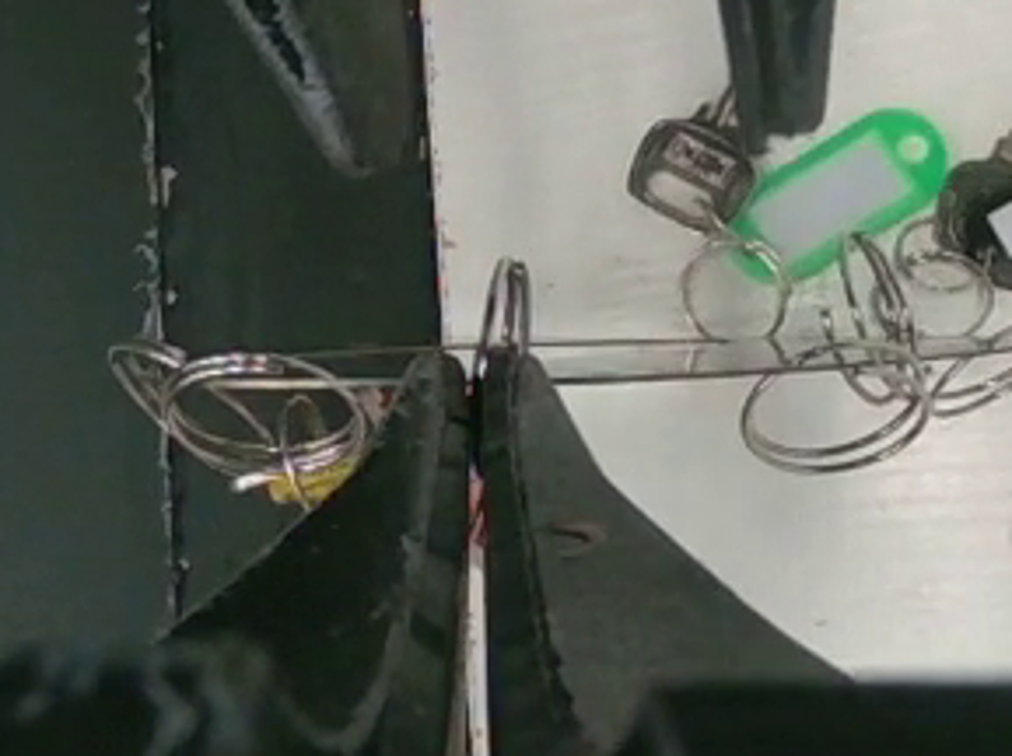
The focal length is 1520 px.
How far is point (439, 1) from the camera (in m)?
0.33
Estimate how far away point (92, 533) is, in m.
0.33
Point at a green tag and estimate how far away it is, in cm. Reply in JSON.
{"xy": [856, 183], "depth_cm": 30.9}
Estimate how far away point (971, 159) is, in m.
0.31
